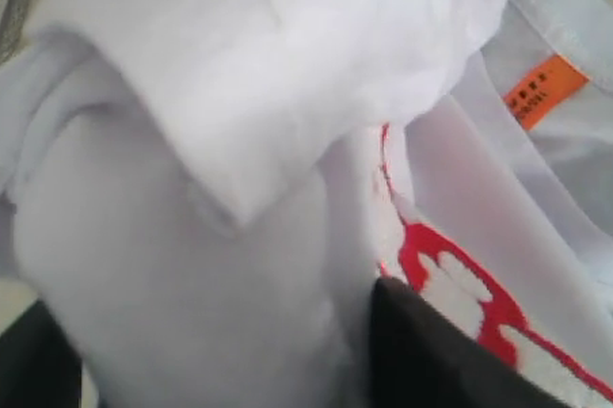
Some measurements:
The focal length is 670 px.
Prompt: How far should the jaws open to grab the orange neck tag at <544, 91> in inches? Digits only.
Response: 0.6

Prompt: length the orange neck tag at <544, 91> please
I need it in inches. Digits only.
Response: 1.1

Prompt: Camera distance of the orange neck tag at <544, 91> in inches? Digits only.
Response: 9.8

